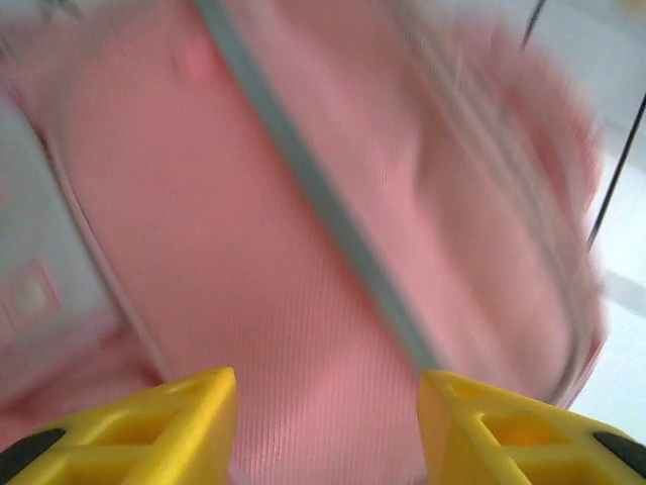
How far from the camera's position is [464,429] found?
67mm

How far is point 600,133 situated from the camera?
0.285 m

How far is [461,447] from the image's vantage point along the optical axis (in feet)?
0.224

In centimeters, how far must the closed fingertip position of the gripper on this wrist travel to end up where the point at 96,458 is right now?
5.0

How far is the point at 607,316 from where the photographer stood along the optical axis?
0.869ft

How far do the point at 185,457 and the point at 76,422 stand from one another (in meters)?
0.022

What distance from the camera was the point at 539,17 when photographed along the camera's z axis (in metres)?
0.295

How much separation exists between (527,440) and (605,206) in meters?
0.267

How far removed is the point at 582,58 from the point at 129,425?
0.362m

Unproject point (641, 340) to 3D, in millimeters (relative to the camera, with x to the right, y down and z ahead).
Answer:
(214, 64, 265)

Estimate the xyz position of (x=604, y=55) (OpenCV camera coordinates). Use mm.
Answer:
(211, -141, 295)

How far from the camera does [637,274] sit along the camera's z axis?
0.889 feet

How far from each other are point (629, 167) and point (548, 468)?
30.5cm

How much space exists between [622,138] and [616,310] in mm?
124

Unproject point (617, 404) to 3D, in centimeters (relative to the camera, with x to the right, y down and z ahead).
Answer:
(19.2, 10.4, 25.7)

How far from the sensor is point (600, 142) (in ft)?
0.931

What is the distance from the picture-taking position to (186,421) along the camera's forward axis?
0.067 m

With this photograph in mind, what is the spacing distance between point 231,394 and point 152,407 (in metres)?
0.019

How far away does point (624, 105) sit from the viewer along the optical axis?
290mm
